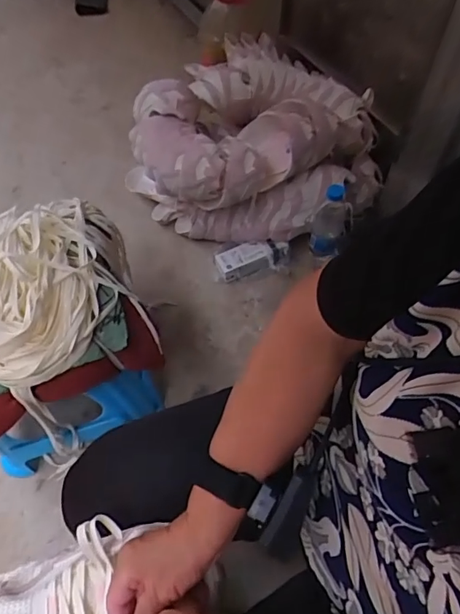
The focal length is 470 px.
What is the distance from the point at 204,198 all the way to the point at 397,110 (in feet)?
1.54

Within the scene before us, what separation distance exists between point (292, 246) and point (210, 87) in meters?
0.41

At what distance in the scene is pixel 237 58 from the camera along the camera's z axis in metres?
1.07

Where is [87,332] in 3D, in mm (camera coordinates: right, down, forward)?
(-193, 34, 644)

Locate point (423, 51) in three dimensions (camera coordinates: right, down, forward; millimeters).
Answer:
(379, -500, 931)

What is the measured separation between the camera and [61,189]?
1.35m

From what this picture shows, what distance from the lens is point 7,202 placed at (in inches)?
51.63

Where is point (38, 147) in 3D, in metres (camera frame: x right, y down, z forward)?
(-0.538, -0.450, 1.338)

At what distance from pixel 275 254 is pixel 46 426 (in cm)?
58.2

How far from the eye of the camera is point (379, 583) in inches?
13.95

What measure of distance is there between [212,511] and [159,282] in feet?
2.36

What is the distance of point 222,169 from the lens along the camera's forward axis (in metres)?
0.95

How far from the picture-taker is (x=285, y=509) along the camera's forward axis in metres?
0.37

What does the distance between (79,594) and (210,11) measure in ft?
3.93

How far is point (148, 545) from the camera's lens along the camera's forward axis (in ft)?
1.29

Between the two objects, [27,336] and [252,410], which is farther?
[27,336]

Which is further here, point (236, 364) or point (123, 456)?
point (236, 364)

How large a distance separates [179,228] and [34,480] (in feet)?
2.01

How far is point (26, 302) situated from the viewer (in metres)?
0.62

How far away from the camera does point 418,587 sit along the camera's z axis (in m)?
0.30

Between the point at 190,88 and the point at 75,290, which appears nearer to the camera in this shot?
the point at 75,290

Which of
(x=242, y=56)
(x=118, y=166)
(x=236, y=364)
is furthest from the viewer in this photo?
(x=118, y=166)

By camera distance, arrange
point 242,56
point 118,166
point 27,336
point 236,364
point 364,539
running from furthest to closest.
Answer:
point 118,166
point 242,56
point 236,364
point 27,336
point 364,539
